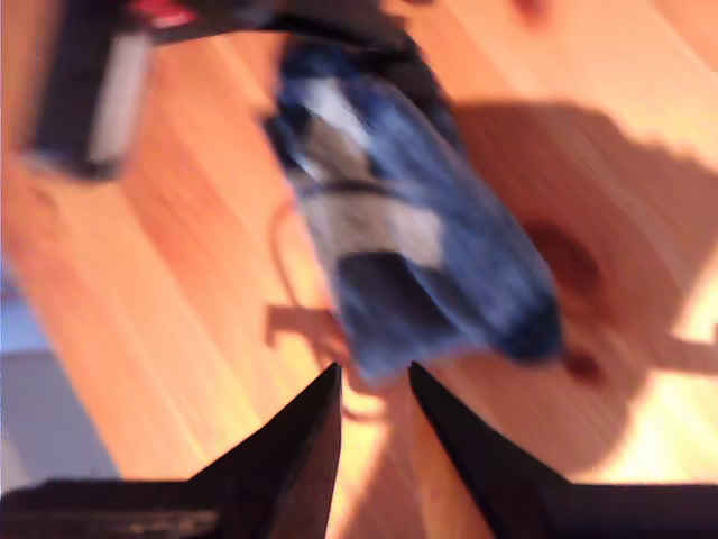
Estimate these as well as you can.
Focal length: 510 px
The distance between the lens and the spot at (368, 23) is 17 centimeters.
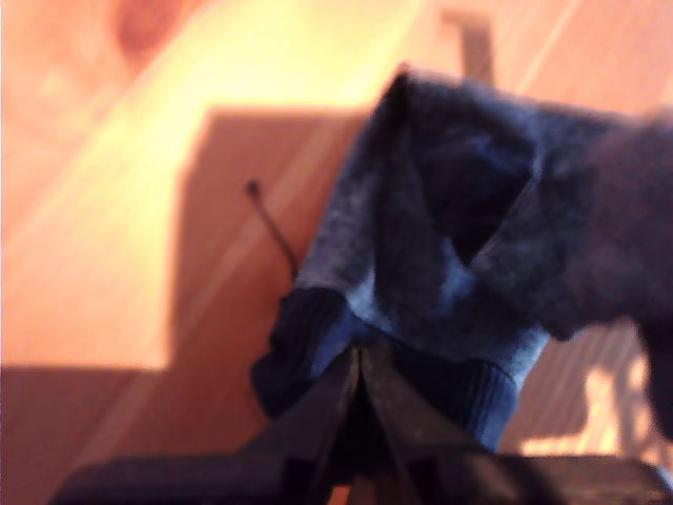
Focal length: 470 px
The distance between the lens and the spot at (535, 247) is 12 centimeters.
